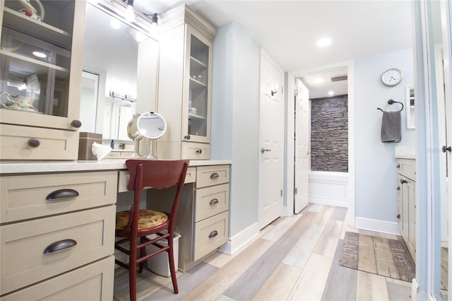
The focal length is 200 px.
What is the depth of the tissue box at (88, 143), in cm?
127.1
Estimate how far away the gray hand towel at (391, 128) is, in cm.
245.7
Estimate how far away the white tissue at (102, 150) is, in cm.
124.4
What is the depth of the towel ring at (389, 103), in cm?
251.6
